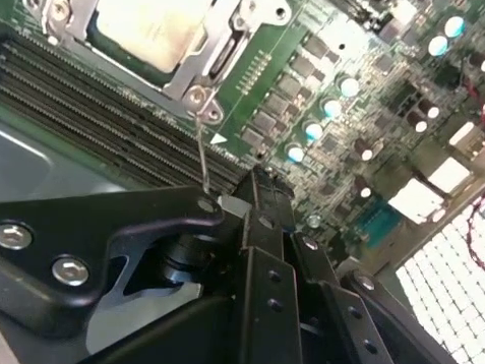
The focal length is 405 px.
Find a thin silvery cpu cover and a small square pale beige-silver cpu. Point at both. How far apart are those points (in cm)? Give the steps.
Thin silvery cpu cover: at (116, 64), depth ≈ 18.7 cm
Small square pale beige-silver cpu: at (151, 18), depth ≈ 17.2 cm
Difference in the image plane ≈ 2.4 cm
Depth difference = 18.7 − 17.2 = 1.5 cm
Straight-line distance = √(difference in the image plane² + depth difference²) = √(2.4² + 1.5²) = 2.8 cm
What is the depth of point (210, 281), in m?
0.111
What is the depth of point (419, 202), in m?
0.194
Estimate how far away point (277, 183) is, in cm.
15.8
